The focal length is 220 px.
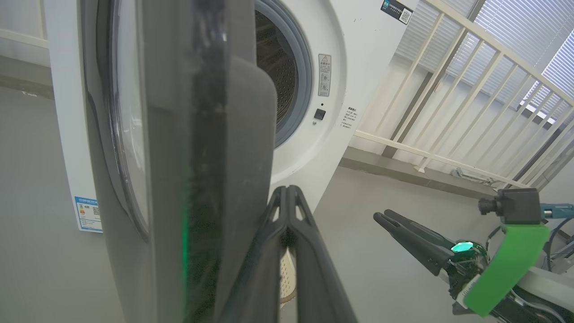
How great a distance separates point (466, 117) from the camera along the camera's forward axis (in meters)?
1.577

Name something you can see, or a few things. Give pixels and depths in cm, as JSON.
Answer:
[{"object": "white railing", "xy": [449, 89], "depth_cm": 146.0}]

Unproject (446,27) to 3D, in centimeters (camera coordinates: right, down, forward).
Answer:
(94.7, -86.2, 125.5)

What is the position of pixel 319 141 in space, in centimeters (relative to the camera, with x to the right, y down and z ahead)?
(7.3, -7.1, 51.5)

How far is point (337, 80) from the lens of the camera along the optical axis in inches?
17.76

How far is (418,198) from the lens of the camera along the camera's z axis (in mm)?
1503

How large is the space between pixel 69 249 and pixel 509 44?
2402mm

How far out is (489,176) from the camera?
187.4cm

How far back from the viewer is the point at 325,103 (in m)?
0.477

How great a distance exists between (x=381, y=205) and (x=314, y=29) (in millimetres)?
1085

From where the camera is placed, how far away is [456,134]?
1.645 meters

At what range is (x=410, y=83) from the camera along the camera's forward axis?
1.429m

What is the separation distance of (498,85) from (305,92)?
5.838ft

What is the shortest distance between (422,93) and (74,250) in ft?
6.079

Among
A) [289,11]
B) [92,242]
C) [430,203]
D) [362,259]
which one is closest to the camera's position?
[289,11]

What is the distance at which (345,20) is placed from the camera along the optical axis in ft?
1.303

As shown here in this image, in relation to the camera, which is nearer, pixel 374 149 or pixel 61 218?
pixel 61 218

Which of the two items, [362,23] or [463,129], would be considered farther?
[463,129]
